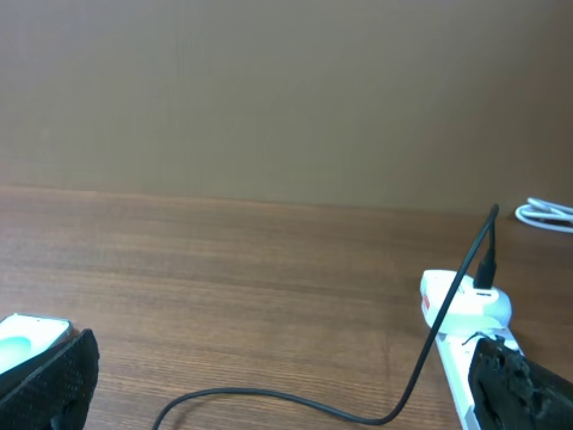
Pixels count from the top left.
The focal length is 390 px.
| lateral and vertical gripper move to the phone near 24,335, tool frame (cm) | left: 23, down: 17 |
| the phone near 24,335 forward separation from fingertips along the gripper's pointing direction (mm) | 193 |
